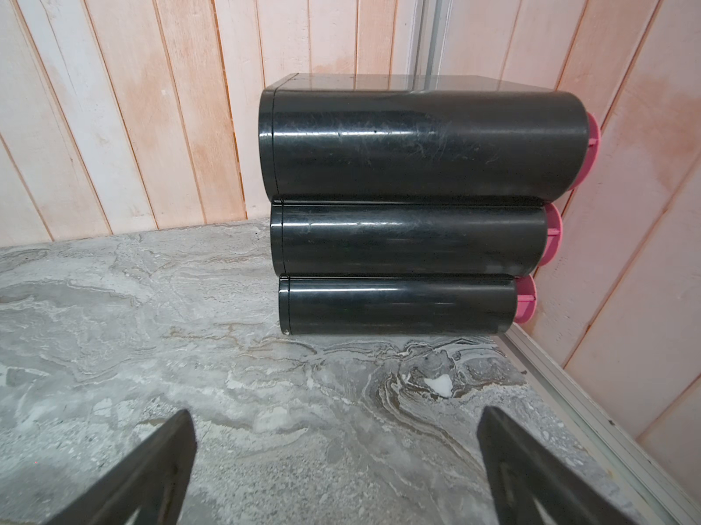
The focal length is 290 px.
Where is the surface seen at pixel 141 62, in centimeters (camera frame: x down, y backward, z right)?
(-24.0, -36.3, -26.8)

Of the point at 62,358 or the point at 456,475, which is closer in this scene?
the point at 456,475

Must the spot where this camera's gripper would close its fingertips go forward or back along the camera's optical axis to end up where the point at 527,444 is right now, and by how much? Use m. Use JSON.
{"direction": "back", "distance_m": 0.023}

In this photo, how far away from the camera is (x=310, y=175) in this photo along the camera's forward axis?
0.595ft

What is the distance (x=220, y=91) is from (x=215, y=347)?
329mm

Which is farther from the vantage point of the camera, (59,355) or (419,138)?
(59,355)

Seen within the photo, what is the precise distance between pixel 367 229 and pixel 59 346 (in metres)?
0.296

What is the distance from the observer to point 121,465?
7.2 cm

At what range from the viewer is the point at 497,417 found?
0.084 m

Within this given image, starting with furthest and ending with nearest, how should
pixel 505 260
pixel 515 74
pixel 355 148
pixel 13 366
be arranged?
1. pixel 515 74
2. pixel 13 366
3. pixel 505 260
4. pixel 355 148

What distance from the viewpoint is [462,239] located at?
0.682 feet

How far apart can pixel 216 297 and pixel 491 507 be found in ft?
0.938

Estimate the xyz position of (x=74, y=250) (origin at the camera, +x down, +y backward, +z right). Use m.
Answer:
(-0.015, -0.384, -0.375)

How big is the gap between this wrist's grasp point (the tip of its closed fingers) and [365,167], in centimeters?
13.5

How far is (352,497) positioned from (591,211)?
0.286 meters

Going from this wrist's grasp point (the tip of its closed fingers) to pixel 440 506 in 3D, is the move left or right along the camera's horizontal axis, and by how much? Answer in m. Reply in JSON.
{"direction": "right", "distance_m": 0.056}

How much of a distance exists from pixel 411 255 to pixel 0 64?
1.711ft

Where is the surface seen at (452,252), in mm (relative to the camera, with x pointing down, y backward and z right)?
(-7, -211, 72)

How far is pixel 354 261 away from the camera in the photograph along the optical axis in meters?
0.213

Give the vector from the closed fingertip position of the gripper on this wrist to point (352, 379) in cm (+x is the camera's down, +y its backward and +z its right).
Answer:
(4.0, -14.6, 0.4)

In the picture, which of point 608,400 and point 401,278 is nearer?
point 401,278

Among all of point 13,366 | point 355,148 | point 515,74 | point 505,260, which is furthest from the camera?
point 515,74

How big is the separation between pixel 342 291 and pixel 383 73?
0.356m

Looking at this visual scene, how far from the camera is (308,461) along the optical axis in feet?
0.629

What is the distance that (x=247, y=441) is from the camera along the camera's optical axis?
0.200m

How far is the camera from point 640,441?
0.802 ft

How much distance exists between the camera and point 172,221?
1.513 feet
